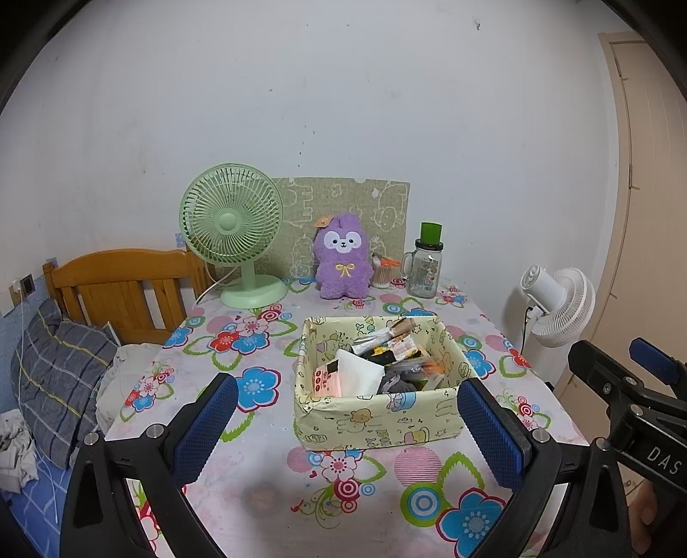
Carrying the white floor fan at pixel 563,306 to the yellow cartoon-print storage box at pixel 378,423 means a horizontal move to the left in the frame.
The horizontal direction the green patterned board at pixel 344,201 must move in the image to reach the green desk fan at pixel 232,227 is left.
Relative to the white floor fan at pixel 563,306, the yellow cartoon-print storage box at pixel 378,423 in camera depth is closer.
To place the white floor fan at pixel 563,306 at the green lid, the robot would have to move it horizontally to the left in the image.
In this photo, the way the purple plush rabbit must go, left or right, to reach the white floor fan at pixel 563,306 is right.
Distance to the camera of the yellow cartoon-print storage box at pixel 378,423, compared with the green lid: closer.
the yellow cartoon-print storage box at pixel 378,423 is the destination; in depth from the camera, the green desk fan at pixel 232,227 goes closer
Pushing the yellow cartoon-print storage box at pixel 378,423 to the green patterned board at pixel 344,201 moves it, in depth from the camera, farther
